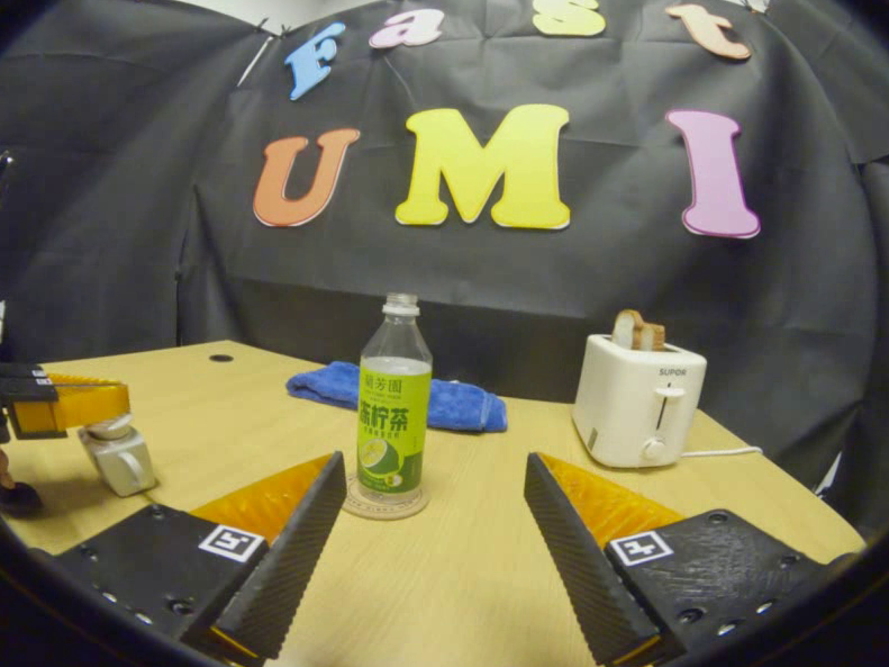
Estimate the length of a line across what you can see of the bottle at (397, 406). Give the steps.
Real span ~ 5.8 cm
Edges: (357, 403), (428, 410)
Span in the image = sqrt((428 - 357)**2 + (410 - 403)**2) = 71 px
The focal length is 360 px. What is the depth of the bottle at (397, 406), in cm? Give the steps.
Distance = focal length * real span / span in the image = 360 * 5.8 / 71 = 29.4 cm
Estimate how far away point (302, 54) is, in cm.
97.3
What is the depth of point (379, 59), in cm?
82.8
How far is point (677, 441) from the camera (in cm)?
33.7
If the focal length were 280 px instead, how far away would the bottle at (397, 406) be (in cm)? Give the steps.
Distance = focal length * real span / span in the image = 280 * 5.8 / 71 = 22.9 cm
